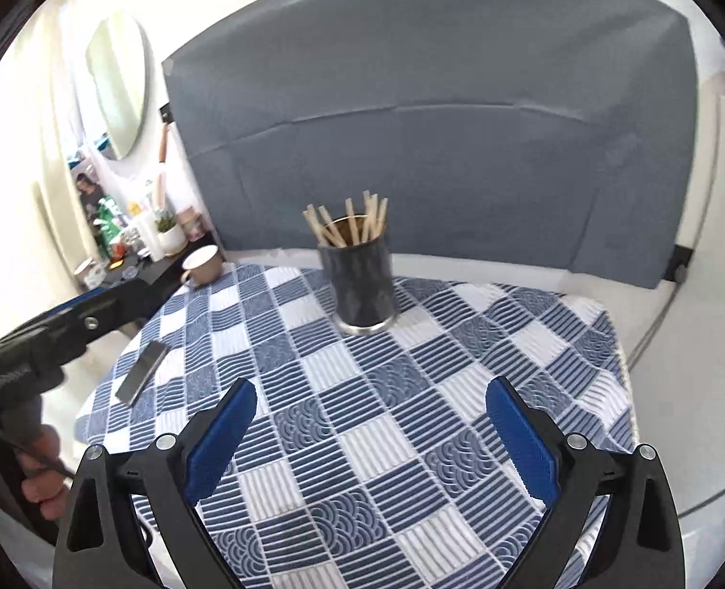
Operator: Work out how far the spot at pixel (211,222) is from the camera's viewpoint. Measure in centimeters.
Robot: 77.1cm
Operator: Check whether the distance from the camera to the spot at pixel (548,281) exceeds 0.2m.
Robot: yes
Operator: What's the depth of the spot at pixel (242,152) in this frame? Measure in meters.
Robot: 0.577m
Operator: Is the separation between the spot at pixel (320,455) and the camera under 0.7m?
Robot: yes
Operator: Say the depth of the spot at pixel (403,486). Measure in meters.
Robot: 0.279m
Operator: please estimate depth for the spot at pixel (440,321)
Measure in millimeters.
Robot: 468mm
